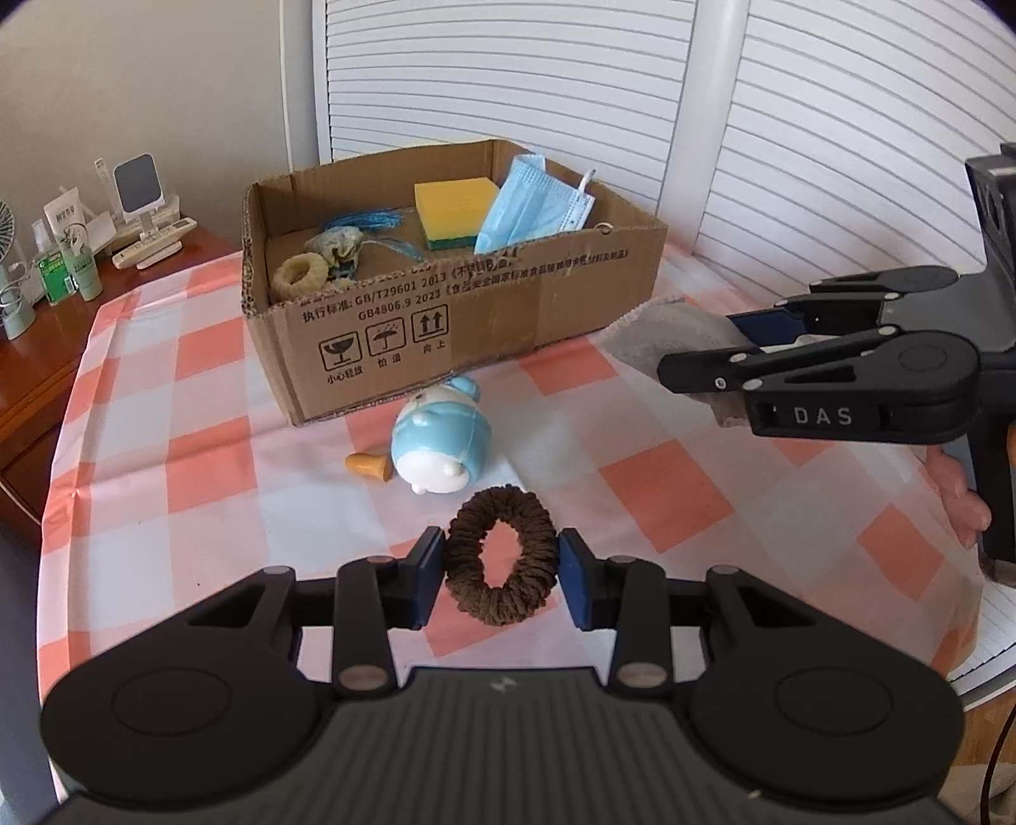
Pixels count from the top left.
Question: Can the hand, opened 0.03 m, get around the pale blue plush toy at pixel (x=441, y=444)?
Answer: No.

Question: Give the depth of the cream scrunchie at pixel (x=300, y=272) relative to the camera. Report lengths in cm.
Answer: Roughly 29.4 cm.

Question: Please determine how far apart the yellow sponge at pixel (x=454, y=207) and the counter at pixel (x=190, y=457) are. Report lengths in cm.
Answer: I get 25.8 cm.

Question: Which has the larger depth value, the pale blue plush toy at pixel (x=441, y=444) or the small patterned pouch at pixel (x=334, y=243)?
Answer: I'd go with the small patterned pouch.

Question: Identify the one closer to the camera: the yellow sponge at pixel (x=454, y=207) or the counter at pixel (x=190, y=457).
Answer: That's the counter.

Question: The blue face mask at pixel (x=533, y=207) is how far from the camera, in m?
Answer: Roughly 0.280 m from the viewpoint.

